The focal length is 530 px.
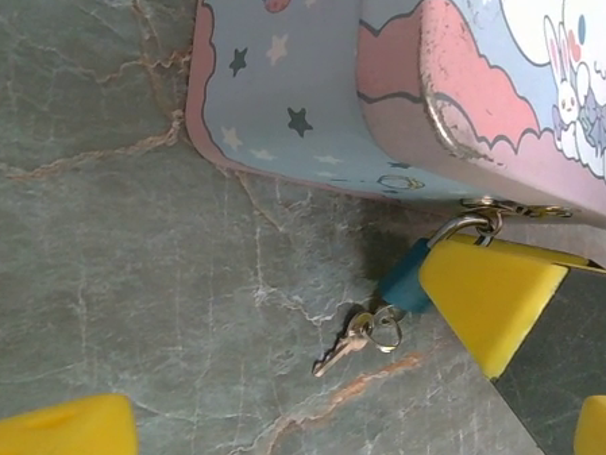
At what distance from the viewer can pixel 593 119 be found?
0.14 m

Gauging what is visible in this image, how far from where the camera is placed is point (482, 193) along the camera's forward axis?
133 mm

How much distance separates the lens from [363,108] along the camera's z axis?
94mm

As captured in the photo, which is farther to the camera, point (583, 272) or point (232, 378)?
point (232, 378)

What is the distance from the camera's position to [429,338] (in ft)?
0.72

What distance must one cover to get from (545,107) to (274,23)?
0.06 m

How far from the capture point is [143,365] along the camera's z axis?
132 millimetres

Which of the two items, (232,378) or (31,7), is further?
(232,378)

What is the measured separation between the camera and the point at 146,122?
0.13 metres

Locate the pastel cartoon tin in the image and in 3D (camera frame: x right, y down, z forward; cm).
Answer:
(517, 20), at (4.4, -4.3, 10.5)

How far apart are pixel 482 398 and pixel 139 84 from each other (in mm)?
210

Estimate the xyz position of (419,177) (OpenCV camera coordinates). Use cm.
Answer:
(2.7, -1.2, 12.1)

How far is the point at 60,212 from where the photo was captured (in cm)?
11.9

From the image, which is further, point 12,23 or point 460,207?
point 460,207

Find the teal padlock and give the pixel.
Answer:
(401,282)

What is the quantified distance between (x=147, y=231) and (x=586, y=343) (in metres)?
0.11

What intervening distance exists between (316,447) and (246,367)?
42mm

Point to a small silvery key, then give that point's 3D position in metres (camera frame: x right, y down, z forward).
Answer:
(340, 350), at (0.013, 0.042, 0.181)

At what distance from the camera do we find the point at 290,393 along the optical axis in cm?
16.6

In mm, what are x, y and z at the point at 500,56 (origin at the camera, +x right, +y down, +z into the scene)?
(39, -34, 100)

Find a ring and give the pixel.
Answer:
[386, 328]
